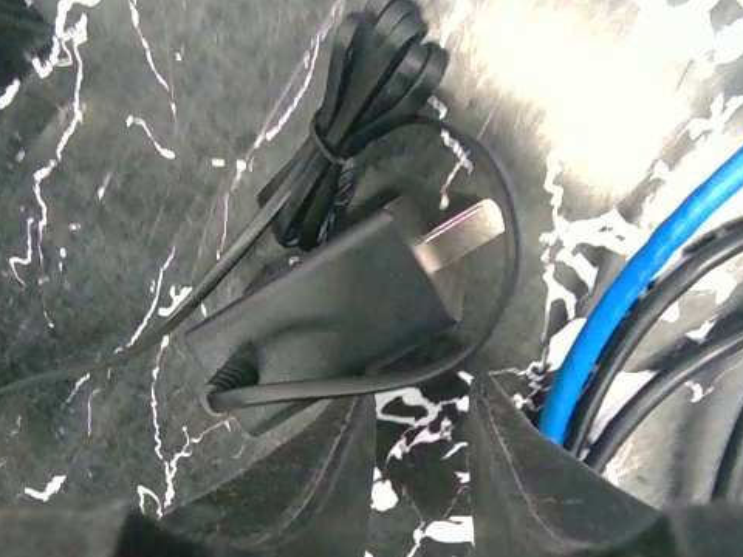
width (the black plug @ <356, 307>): 2.5 cm
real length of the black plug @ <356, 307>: 6.5 cm
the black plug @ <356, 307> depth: 12.5 cm
